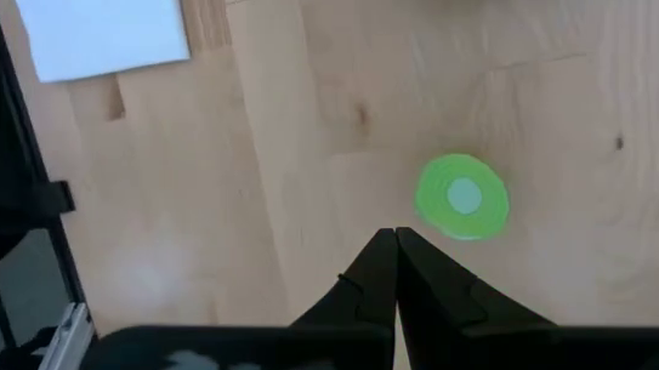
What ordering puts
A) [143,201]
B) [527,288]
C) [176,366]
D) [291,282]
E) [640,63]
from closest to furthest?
[176,366] < [640,63] < [527,288] < [291,282] < [143,201]

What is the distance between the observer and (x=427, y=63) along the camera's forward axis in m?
0.20

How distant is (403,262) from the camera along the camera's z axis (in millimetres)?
85

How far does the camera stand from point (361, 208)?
23.4 cm

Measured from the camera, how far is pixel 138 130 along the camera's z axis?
27.7cm

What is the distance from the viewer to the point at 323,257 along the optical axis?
25.0cm

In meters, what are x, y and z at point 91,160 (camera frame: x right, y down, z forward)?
(-0.172, -0.018, 0.298)

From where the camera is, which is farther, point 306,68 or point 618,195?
point 306,68

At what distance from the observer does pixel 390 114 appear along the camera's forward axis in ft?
0.71

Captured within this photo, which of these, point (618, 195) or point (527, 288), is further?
point (527, 288)

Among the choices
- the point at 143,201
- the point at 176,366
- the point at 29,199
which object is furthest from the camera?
the point at 29,199

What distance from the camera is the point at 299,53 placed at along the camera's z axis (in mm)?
226

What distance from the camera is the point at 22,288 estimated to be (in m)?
0.35

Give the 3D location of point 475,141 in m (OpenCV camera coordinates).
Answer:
(0.077, -0.023, 0.203)

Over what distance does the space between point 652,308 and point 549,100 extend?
119 millimetres

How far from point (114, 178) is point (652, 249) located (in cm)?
33.4

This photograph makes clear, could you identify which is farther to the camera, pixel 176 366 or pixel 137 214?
pixel 137 214

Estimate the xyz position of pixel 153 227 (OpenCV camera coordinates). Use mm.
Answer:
(-125, 30, 292)

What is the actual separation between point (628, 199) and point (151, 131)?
11.19 inches

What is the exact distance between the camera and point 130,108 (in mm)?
275

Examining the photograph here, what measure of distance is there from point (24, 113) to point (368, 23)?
0.883 ft

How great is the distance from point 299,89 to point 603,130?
16.0 cm

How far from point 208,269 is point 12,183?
17.2 centimetres
